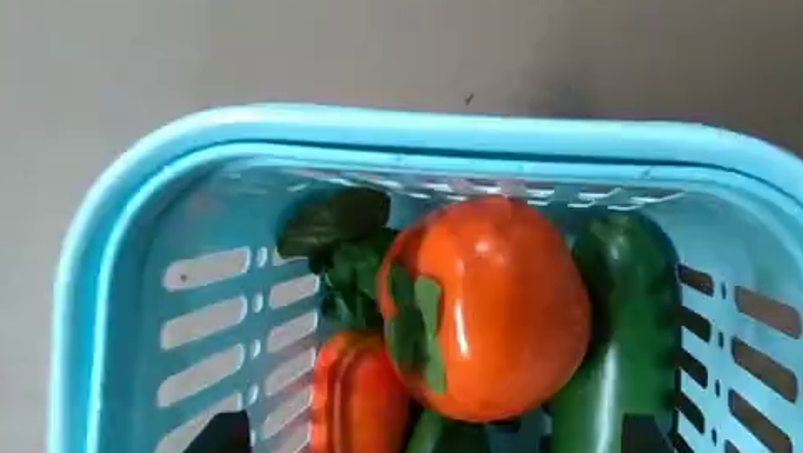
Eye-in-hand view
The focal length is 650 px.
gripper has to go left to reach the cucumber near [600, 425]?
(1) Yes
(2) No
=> 2
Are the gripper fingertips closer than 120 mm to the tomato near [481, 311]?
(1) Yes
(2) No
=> 1
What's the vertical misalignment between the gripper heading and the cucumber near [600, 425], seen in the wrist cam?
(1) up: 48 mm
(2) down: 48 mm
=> 2
